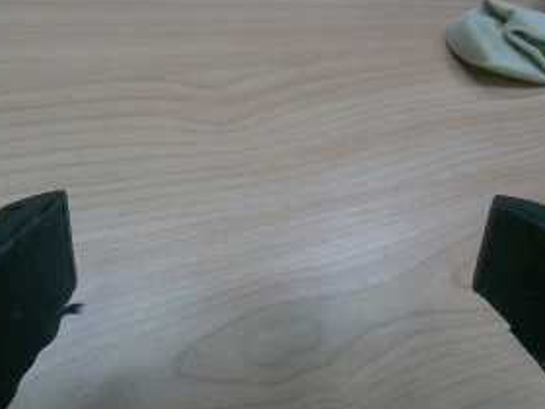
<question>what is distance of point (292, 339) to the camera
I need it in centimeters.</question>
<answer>12.7 cm</answer>
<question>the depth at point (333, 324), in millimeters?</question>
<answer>133 mm</answer>
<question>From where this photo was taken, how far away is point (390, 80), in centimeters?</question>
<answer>22.8 cm</answer>
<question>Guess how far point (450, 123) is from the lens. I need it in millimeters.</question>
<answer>213 mm</answer>
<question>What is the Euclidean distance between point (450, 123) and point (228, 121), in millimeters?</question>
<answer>110 mm</answer>
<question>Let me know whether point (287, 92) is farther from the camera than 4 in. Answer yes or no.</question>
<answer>yes</answer>
